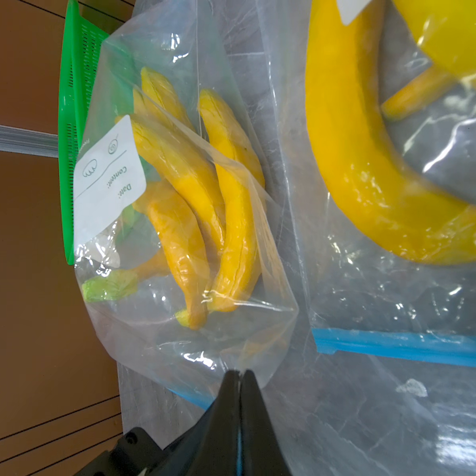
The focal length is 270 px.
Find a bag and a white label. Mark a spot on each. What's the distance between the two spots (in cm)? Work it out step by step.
Bag: pixel (177, 220), depth ≈ 17.6 cm
White label: pixel (109, 174), depth ≈ 18.1 cm
Gap in the image plane ≈ 5.6 cm
Depth gap = 18.1 - 17.6 = 0.5 cm
Straight-line distance = √(gap in the image plane² + depth gap²) = √(5.6² + 0.5²) = 5.6 cm
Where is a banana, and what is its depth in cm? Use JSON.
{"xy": [431, 229], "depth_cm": 10.8}
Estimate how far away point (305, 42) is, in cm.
18.1
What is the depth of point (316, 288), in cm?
17.7
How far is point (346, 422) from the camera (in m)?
0.161
